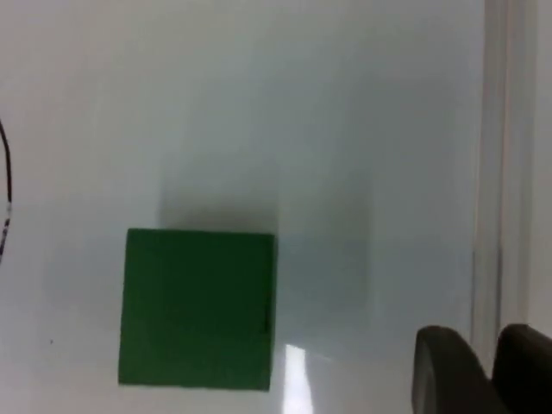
The surface at (491,233) has a depth from the camera of 0.218 m.
The estimated distance from the surface at (491,233) to the surface at (184,378) is 0.136 m.
The z-distance from the camera to the surface at (180,310) is 0.170 m.
The distance from the camera to the surface at (180,13) is 0.234 m.
Along the camera's viewing axis, the surface at (184,378) is 0.169 m out.
The distance from the surface at (195,104) to the surface at (180,13) is 0.042 m.
